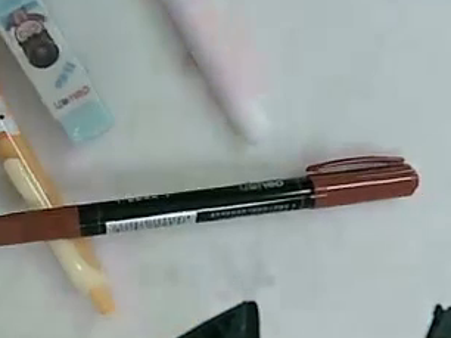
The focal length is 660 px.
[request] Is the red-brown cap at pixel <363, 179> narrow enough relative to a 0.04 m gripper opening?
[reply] Yes
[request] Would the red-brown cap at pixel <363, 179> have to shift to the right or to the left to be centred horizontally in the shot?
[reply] left
